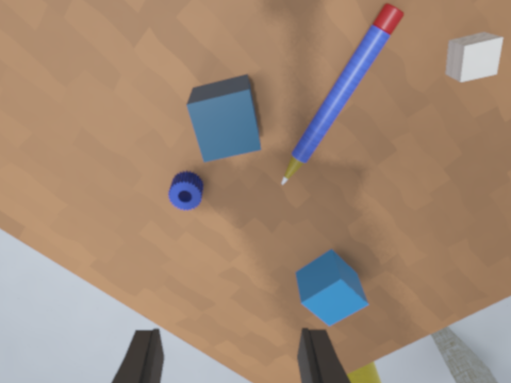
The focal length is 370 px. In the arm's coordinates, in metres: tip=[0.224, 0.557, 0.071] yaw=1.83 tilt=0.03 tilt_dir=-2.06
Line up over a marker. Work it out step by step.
Marker: at (345, 85)
Going straight down, the gripper lands at: (234, 147)
Gap right in the image ≈ 0.079 m
Gap up in the image ≈ 0.035 m
Image right, in the arm's axes = (cos(yaw), sin(yaw)) = (cos(1.83), sin(1.83)) = (-0.256, 0.967)
Image up, in the arm's axes = (-sin(yaw), cos(yaw)) = (-0.967, -0.256)
Move = gap right × image right + gap up × image up = 0.079 × (-0.256, 0.967) + 0.035 × (-0.967, -0.256) = (-0.054, 0.067) m
Target = tip + move = (0.224, 0.557) + (-0.054, 0.067) = (0.170, 0.624) m
Length of the move = √((-0.054)² + 0.067²) = 0.086 m
Lined up already (within 0.02 m)? 0.086 ≥ 0.02, so no
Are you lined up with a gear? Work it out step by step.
Gear: at (188, 184)
Going straight down, the gripper lands at: (234, 147)
Gap right in the image ≈ -0.037 m
Gap up in the image ≈ -0.042 m
Image right, in the arm's axes = (cos(yaw), sin(yaw)) = (cos(1.83), sin(1.83)) = (-0.256, 0.967)
Image up, in the arm's axes = (-sin(yaw), cos(yaw)) = (-0.967, -0.256)
Move = gap right × image right + gap up × image up = -0.037 × (-0.256, 0.967) + (-0.042) × (-0.967, -0.256) = (0.050, -0.025) m
Target = tip + move = (0.224, 0.557) + (0.050, -0.025) = (0.274, 0.532) m
Length of the move = √(0.050² + (-0.025)²) = 0.056 m
Lined up (within 0.02 m)? 0.056 ≥ 0.02, so no
